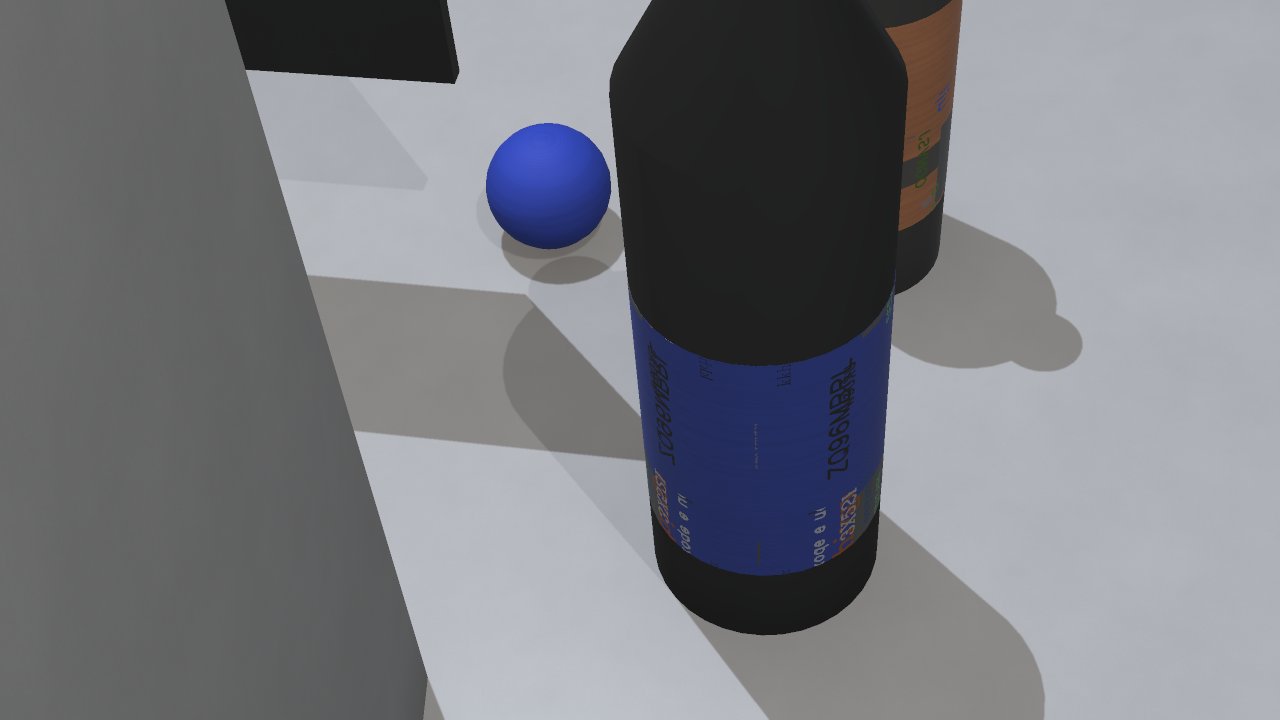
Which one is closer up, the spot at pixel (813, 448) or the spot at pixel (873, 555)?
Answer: the spot at pixel (813, 448)
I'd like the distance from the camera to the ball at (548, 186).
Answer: 29.7 in
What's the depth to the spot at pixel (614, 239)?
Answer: 31.4 in
